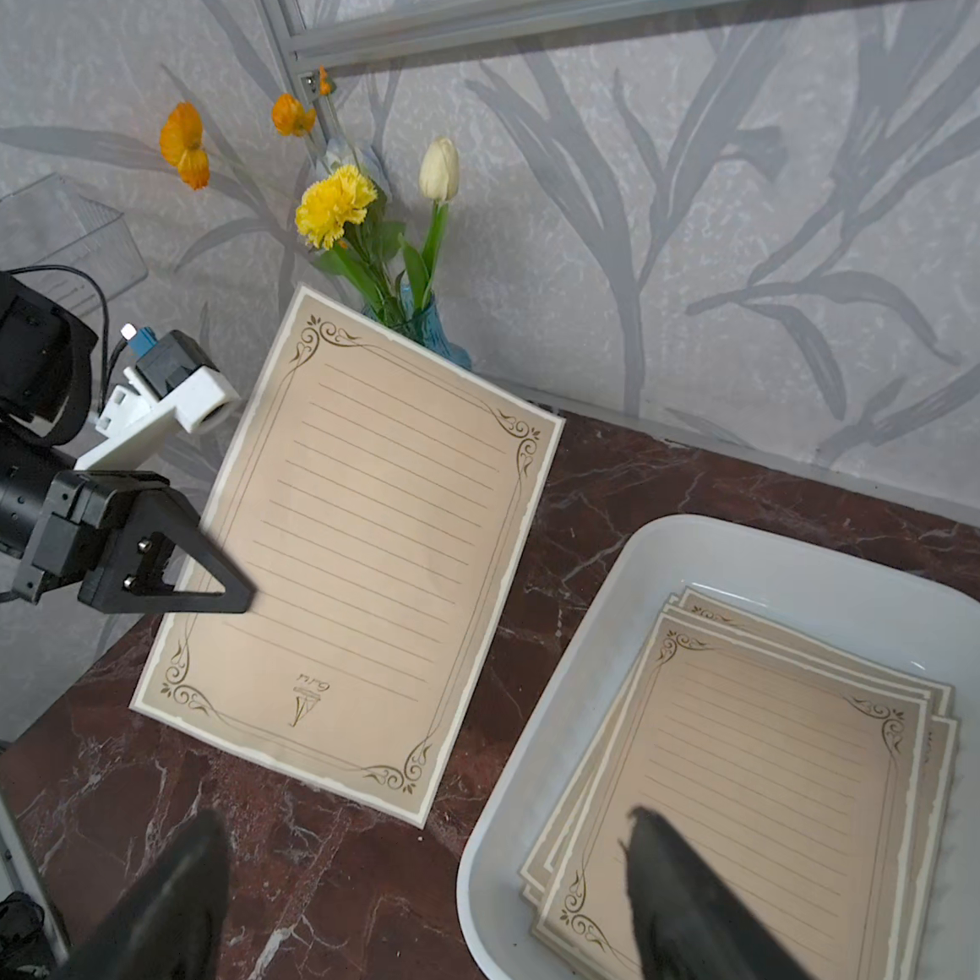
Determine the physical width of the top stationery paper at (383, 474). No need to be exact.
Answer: Approximately 18 cm.
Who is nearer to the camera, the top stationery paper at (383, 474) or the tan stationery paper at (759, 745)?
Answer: The top stationery paper.
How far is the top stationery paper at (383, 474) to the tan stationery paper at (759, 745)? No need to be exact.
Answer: Approximately 34 cm.
